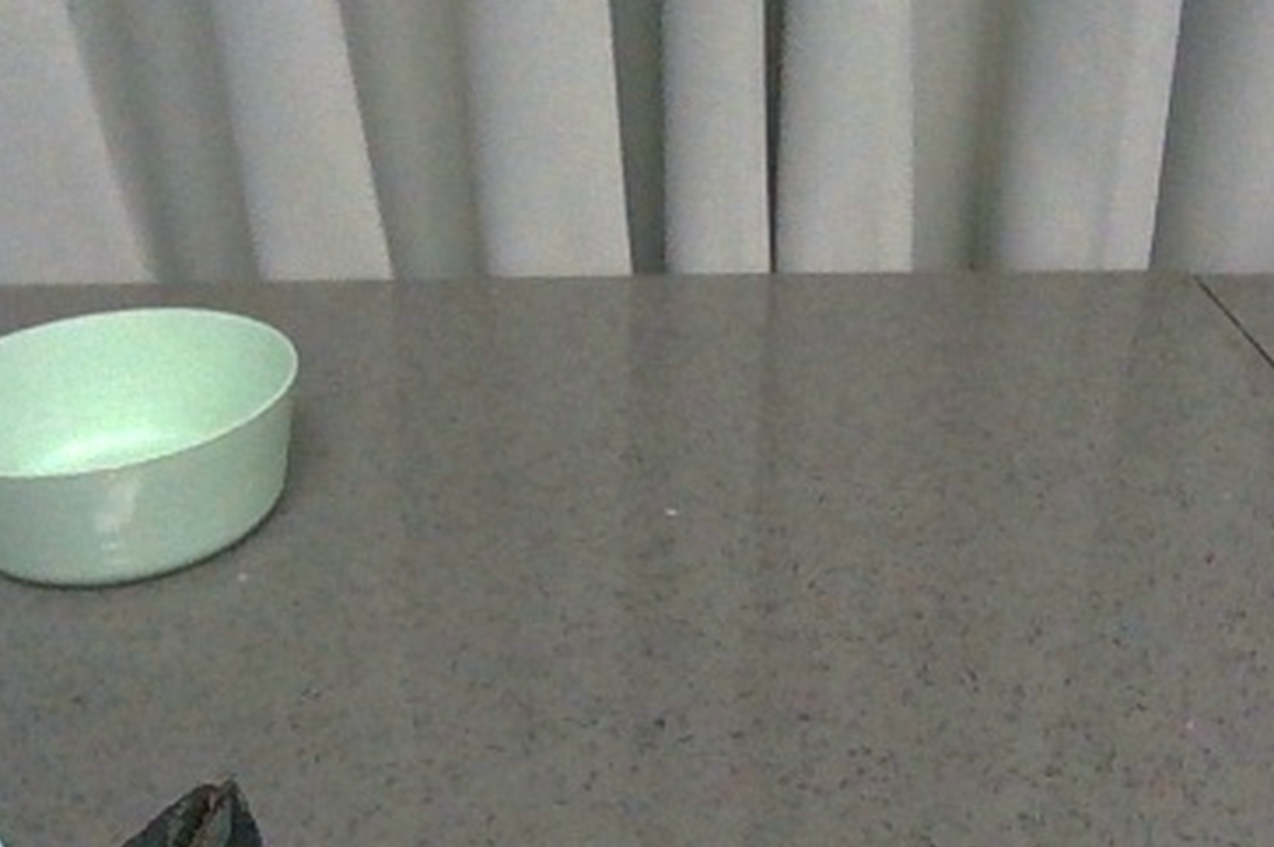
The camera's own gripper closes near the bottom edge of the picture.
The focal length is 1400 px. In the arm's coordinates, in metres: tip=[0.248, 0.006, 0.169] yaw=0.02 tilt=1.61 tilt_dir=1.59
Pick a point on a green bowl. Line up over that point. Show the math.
Green bowl: pixel (92, 439)
Spot straight below the gripper: below the picture
Error right in the picture: about -0.211 m
Error up in the picture: about 0.350 m
Picture right, in the arm's axes = (cos(yaw), sin(yaw)) = (cos(0.02), sin(0.02)) = (1.000, 0.020)
Picture up, in the arm's axes = (-sin(yaw), cos(yaw)) = (-0.020, 1.000)
Move = error right * picture right + error up * picture up = -0.211 * (1.000, 0.020) + 0.350 * (-0.020, 1.000) = (-0.218, 0.346) m
Target = tip + move = (0.248, 0.006) + (-0.218, 0.346) = (0.030, 0.352) m
Distance to move = sqrt((-0.218)^2 + 0.346^2) = 0.409 m
Lined up already (within 0.02 m)? 0.409 >= 0.02, so no
